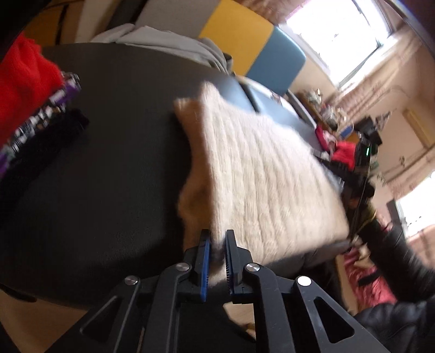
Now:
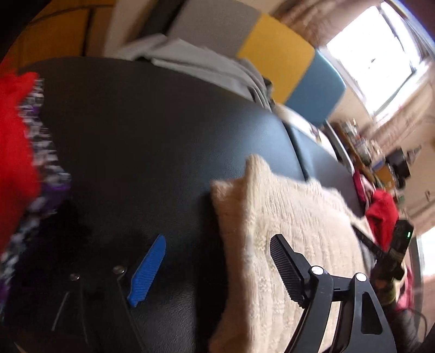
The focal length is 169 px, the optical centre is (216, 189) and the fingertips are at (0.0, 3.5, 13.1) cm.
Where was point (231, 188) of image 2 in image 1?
[188, 99]
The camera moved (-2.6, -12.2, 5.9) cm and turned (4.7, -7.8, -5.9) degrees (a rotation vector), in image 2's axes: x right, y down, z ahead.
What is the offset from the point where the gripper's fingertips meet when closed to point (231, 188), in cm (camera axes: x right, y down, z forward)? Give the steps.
Match in image 1: (188, 99)
Lens distortion: too large to triangulate
Depth ≈ 18.0 cm
Right of the camera = (x − centre x) × depth / focal length = (231 − 216) × 18.0 / 169 = 1.6 cm
Down from the camera = (y − centre y) × depth / focal length = (188 − 189) × 18.0 / 169 = -0.1 cm
From the fingertips = (right, down, depth) − fingertips = (1.6, -0.1, 18.0) − (0.0, 3.5, 13.1) = (1.6, -3.6, 4.9) cm
Between the fingers? no
